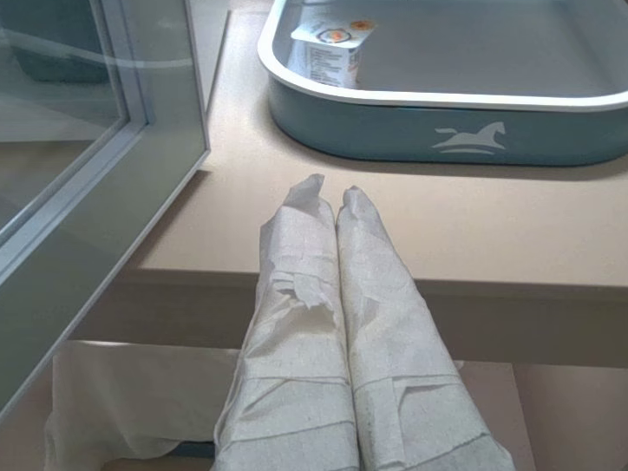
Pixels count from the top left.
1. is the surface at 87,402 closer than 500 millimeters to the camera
No
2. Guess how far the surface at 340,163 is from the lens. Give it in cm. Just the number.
48.0
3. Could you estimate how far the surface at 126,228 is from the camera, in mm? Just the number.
369
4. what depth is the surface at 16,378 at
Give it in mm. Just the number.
284
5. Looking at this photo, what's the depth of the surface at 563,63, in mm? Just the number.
608
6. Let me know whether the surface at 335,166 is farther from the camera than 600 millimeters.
No
